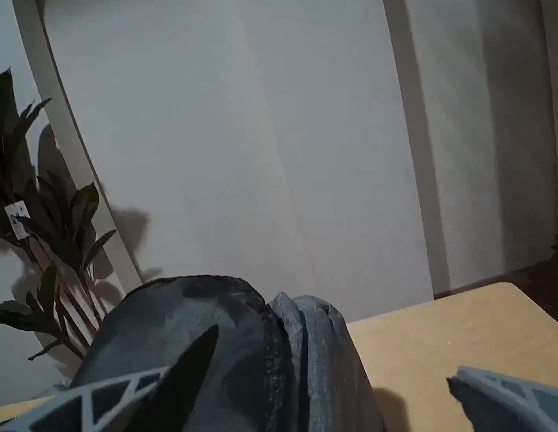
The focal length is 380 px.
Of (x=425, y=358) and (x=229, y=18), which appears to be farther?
(x=229, y=18)

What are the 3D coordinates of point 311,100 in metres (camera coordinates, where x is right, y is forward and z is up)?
(0.114, 1.440, 0.432)

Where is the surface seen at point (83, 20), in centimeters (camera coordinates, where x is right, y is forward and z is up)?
(-79.0, 152.8, 78.7)

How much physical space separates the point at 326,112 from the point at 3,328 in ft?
6.14

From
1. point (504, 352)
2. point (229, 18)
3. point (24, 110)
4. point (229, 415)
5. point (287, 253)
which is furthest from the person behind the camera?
point (287, 253)

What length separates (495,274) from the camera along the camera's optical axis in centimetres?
182.5

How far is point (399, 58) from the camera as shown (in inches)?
62.07

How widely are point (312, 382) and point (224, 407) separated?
5.5cm

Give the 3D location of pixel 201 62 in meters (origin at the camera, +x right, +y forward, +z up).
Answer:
(-0.313, 1.576, 0.614)

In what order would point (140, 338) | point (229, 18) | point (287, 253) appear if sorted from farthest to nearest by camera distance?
point (287, 253)
point (229, 18)
point (140, 338)

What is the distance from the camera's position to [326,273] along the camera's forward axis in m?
1.62

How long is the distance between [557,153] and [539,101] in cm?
26.3

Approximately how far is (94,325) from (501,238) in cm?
195.4

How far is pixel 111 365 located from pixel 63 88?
5.474ft

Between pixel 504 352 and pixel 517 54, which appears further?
pixel 517 54

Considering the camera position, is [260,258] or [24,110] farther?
[260,258]

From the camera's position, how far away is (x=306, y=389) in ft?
0.67

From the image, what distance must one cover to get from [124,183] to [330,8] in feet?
3.55

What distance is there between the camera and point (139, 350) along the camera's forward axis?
0.28 metres

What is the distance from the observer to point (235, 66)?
1.58 metres

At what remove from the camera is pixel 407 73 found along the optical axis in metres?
1.59

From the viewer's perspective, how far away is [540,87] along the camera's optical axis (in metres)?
1.59

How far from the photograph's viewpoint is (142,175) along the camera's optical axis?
5.550 feet
